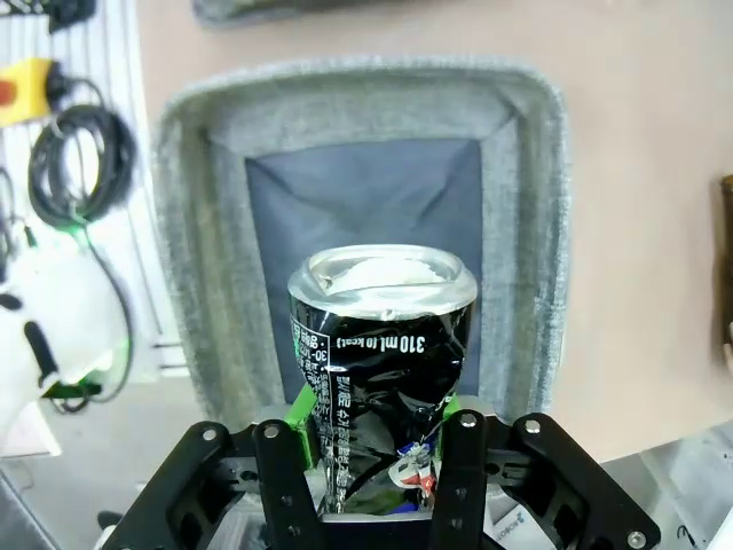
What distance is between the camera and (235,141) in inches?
10.35

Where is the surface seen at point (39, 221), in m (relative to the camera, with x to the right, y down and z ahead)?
(-0.413, -0.077, 0.404)

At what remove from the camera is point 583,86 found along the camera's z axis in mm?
252

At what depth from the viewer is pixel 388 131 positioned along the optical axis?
0.861 feet

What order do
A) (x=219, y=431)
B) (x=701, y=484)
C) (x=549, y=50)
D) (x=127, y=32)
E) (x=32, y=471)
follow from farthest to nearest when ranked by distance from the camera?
(x=32, y=471) → (x=701, y=484) → (x=127, y=32) → (x=549, y=50) → (x=219, y=431)

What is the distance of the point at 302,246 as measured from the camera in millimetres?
290

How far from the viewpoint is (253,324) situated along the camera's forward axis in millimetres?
306

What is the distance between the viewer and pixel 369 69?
18.4 cm

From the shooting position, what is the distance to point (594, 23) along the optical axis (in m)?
0.23

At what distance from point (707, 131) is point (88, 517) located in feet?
8.23

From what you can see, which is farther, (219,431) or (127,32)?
(127,32)

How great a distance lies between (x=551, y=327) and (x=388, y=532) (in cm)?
18.2

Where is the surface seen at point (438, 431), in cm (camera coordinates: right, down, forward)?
(2.1, 4.4, 11.6)

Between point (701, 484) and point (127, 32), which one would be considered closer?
point (127, 32)

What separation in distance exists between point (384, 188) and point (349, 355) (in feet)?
0.61

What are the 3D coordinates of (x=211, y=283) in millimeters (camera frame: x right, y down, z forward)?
(-107, 0, 272)

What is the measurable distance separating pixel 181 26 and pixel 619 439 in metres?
0.53

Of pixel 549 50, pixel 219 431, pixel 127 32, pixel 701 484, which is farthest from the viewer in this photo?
pixel 701 484

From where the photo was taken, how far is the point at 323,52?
0.25 metres

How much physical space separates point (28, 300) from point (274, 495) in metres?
0.39

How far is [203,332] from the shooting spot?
241 mm

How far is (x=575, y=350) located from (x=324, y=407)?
0.903 ft

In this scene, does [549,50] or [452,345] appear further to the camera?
[549,50]
